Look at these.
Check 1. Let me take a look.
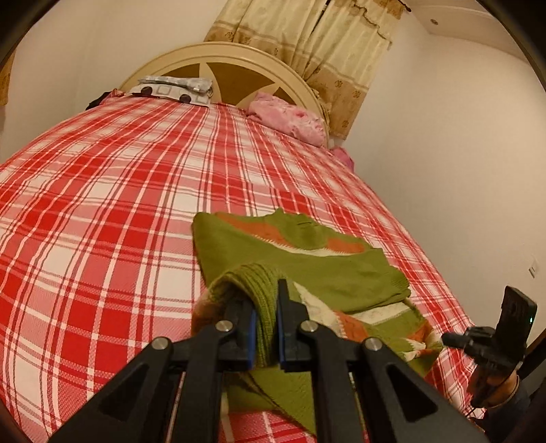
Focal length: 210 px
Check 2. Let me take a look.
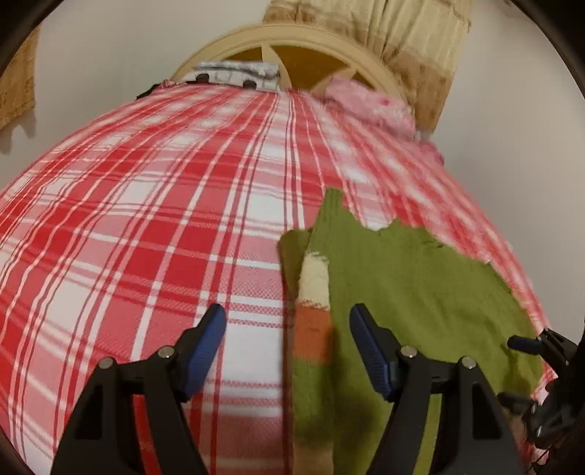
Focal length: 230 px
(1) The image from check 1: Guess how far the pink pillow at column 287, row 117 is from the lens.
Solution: 121 cm
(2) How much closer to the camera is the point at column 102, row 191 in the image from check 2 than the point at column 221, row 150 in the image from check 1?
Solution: 38 cm
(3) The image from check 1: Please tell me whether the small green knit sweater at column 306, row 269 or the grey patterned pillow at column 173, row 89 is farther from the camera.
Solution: the grey patterned pillow
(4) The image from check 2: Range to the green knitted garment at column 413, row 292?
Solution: 19 cm
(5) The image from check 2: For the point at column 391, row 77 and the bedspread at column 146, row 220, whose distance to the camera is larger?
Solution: the point at column 391, row 77
